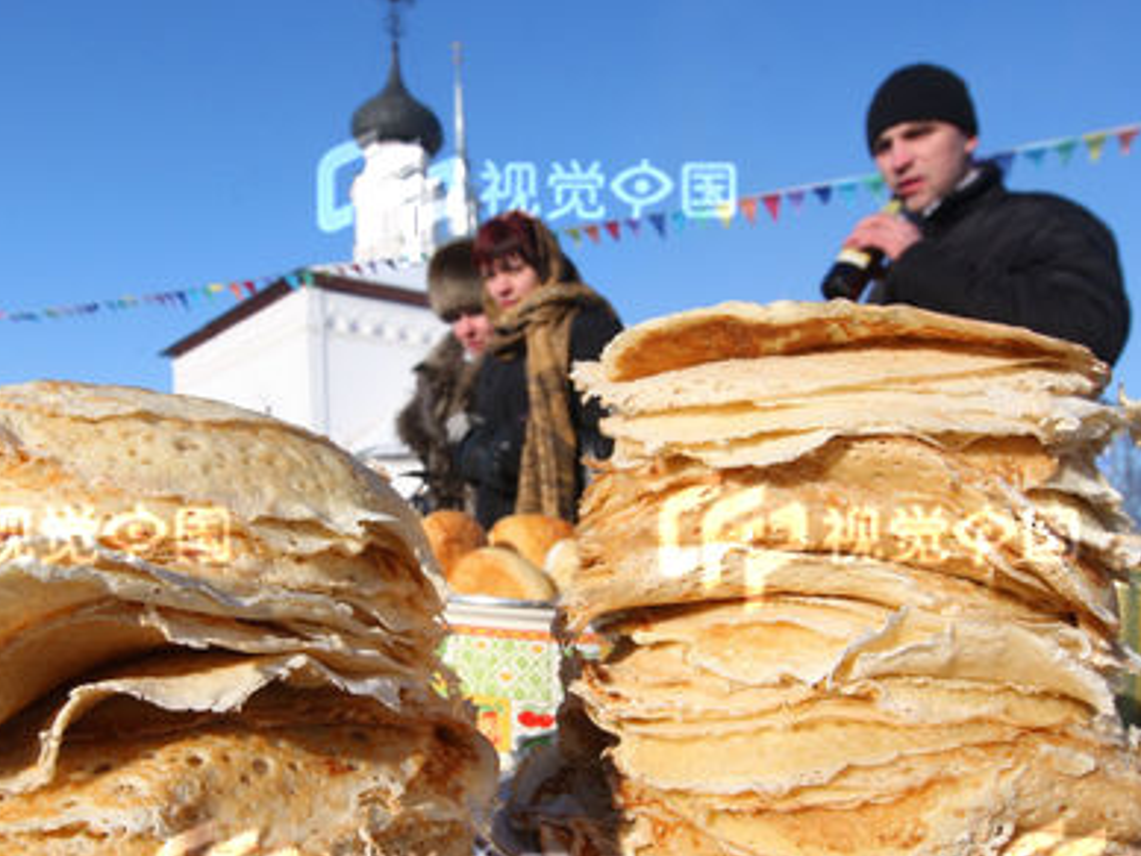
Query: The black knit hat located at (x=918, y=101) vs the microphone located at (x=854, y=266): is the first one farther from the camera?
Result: yes
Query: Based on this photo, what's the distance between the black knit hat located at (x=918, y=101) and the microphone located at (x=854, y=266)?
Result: 66 centimetres
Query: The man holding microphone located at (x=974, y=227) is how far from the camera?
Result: 210 centimetres
